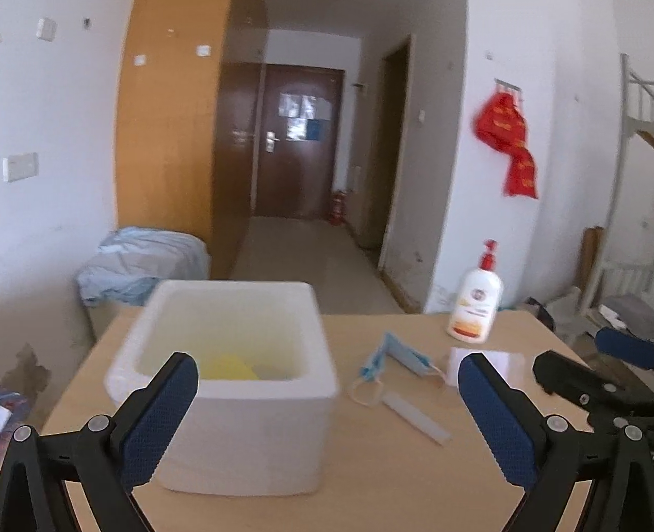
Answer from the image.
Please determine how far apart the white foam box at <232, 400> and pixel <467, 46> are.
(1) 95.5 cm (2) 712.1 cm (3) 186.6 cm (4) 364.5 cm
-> (3) 186.6 cm
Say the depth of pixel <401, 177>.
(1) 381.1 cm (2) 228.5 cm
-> (2) 228.5 cm
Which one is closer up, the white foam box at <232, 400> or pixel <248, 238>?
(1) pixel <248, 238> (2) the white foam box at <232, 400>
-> (2) the white foam box at <232, 400>
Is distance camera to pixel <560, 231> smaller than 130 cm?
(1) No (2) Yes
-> (1) No
